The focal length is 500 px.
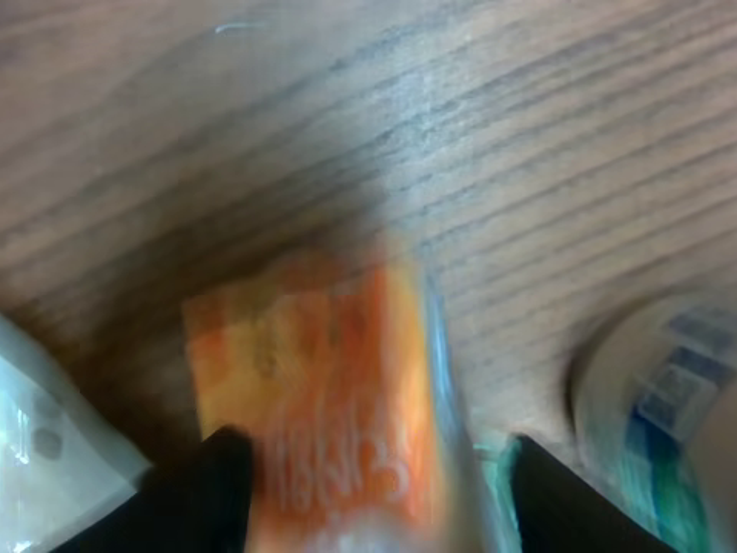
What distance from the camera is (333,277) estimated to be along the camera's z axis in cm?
12.3

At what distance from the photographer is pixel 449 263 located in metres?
0.125

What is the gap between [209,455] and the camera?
7.9 centimetres

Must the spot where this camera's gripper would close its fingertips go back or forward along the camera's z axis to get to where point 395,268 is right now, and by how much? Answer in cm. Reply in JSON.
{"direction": "forward", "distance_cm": 2.9}

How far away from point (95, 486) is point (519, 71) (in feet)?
0.447

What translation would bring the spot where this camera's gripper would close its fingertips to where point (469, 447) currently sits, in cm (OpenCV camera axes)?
(2.6, 1.2, 3.7)

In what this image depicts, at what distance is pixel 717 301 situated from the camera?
132mm

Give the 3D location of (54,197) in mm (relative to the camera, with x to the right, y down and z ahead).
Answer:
(-72, -18, 116)

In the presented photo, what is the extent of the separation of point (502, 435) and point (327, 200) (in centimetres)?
7.7

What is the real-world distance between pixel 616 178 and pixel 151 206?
115 mm

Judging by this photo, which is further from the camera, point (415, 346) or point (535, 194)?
point (535, 194)

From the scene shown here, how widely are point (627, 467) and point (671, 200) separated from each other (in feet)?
0.226

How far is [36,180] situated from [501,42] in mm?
114

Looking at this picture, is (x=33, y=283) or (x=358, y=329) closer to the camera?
(x=358, y=329)

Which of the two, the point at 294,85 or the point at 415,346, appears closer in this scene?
the point at 415,346

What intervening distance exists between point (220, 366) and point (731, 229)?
13.4 centimetres

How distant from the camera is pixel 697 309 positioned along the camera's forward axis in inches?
5.00

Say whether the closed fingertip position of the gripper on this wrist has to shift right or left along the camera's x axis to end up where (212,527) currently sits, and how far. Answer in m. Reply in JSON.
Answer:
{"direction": "left", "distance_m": 0.025}

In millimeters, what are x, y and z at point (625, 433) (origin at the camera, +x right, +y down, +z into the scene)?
(58, 36, 111)

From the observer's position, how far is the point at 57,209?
0.116 metres

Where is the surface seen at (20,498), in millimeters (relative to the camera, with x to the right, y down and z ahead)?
(-74, 48, 107)

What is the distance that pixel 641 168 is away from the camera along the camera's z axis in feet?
0.415

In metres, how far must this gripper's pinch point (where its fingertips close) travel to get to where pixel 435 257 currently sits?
0.051

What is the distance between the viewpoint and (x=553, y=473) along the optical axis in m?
0.074

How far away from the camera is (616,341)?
12.8cm
